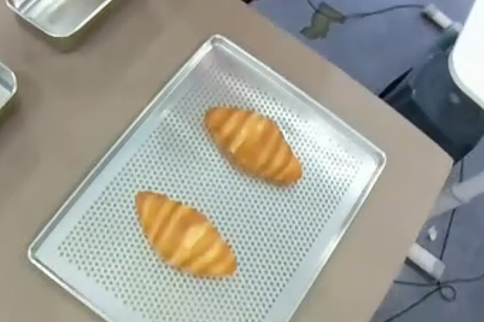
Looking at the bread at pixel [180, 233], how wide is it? 2.7 inches
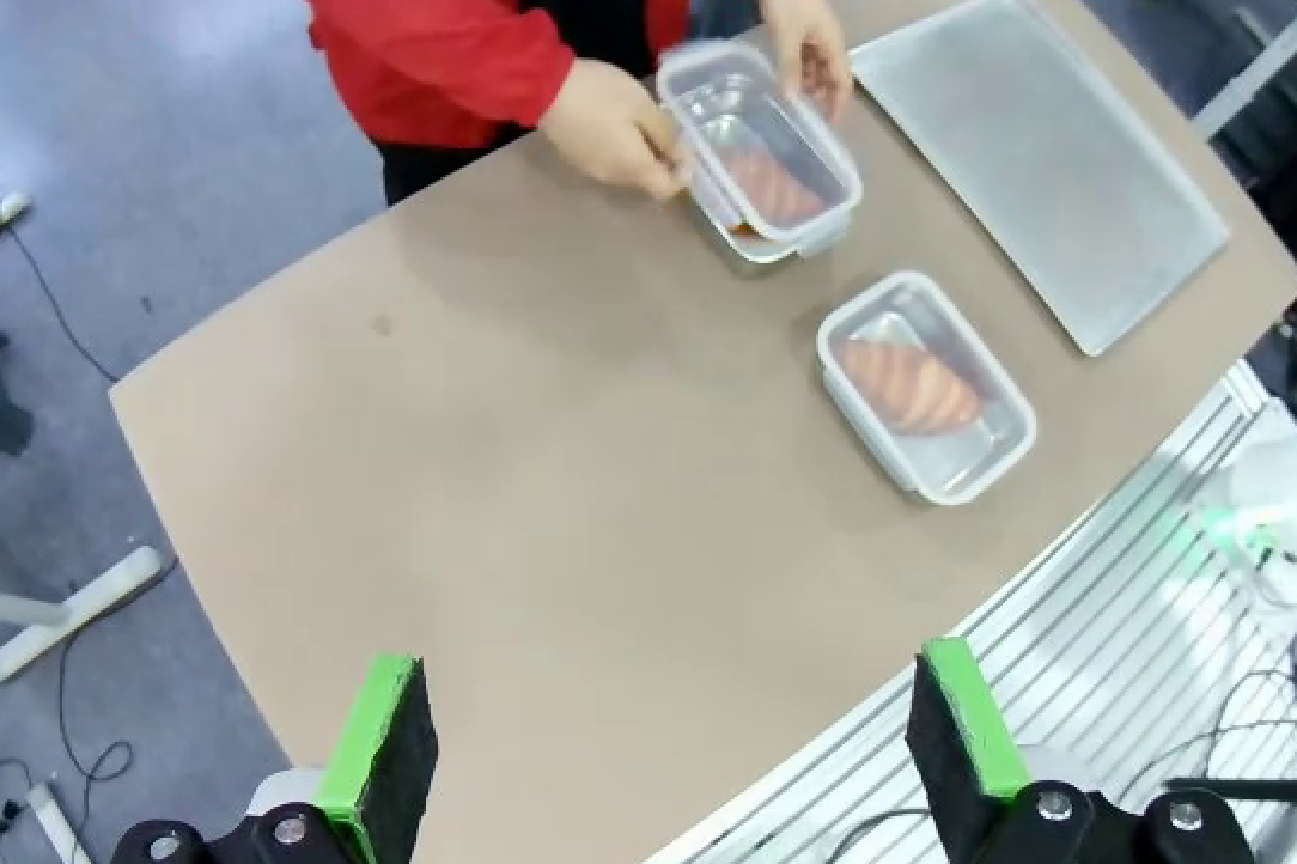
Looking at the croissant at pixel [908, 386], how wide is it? 2.8 inches
